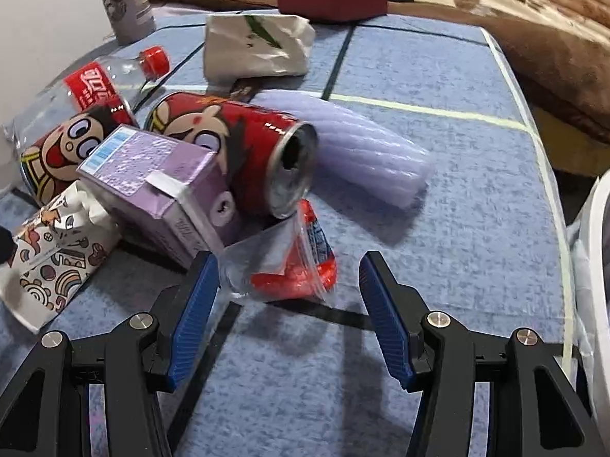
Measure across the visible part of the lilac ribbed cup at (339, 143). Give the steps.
Actual span: about 3.5 cm
Endpoints: (325, 170), (356, 112)
Span in pixels = sqrt((356 - 325)^2 + (170 - 112)^2) = 66 px
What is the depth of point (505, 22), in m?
0.421
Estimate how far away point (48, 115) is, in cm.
18.9
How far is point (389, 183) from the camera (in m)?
0.141
